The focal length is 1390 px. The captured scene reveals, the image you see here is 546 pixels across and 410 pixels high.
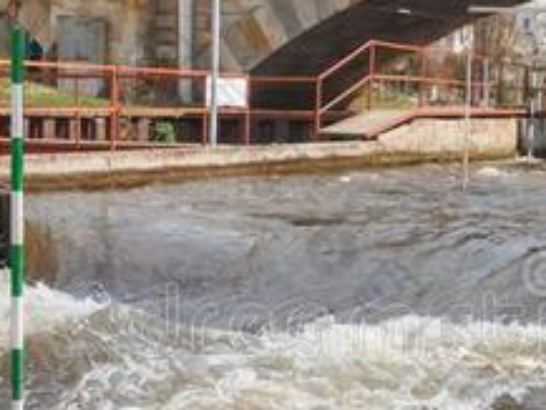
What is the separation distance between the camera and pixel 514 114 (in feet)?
90.8

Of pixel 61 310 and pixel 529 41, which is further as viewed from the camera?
pixel 529 41

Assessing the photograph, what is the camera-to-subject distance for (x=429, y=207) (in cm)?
1471

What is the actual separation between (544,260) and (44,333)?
14.2 ft

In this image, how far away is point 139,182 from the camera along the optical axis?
1565cm

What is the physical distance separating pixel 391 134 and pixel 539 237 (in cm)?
929

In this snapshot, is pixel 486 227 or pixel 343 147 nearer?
pixel 486 227

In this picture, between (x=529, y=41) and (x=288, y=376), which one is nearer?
(x=288, y=376)

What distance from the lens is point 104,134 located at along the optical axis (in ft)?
75.2

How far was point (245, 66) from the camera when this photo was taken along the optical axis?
28.4m

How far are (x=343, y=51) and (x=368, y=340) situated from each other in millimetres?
23190

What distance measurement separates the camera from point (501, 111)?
27.2 meters

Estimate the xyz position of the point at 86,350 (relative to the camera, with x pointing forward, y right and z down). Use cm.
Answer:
(813, -107, 85)

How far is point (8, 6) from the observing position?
3160cm

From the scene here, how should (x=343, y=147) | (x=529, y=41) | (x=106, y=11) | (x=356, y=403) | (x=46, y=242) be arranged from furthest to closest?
(x=529, y=41)
(x=106, y=11)
(x=343, y=147)
(x=46, y=242)
(x=356, y=403)

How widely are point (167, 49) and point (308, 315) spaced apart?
65.1ft

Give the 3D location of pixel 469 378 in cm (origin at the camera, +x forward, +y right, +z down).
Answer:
(754, 107, 95)

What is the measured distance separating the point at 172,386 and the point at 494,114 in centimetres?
1961

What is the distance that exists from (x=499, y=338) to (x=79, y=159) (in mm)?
7486

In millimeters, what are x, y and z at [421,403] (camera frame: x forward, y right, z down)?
(6904, 742, 997)

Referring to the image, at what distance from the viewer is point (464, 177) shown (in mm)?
19266

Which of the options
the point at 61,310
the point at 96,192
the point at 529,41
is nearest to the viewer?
the point at 61,310

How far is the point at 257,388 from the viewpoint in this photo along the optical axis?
712 cm
